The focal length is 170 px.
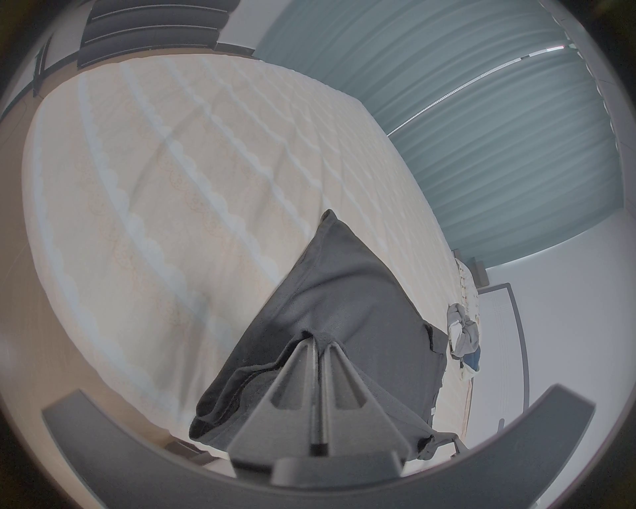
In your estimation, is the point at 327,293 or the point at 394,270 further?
the point at 394,270

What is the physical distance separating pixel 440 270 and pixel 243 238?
0.82 m

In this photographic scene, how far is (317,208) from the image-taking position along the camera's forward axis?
0.816ft

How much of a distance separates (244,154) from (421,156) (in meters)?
1.55

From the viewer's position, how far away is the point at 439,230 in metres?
1.00

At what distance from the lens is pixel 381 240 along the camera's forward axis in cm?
35.5

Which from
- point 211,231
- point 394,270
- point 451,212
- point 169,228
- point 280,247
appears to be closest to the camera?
point 169,228

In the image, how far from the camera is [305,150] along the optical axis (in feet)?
0.92

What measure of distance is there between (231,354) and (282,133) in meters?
0.32

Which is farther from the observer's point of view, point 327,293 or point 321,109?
point 321,109

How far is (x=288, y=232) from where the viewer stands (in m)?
0.20

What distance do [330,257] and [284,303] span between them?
8.8 cm

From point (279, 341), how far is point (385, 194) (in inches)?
18.76

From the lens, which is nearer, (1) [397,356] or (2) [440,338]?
(1) [397,356]

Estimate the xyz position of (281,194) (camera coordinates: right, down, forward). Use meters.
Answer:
(-0.047, -0.078, 0.212)

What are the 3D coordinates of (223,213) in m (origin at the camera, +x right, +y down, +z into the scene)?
(-0.093, -0.041, 0.155)

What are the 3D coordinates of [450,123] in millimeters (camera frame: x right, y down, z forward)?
(1027, -1018, 899)

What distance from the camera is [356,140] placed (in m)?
0.48

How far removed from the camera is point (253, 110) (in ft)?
0.75

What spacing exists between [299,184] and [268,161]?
0.06m

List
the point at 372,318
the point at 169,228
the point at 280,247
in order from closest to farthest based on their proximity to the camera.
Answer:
1. the point at 169,228
2. the point at 280,247
3. the point at 372,318

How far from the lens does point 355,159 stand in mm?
410

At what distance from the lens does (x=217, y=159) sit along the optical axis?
0.16 metres
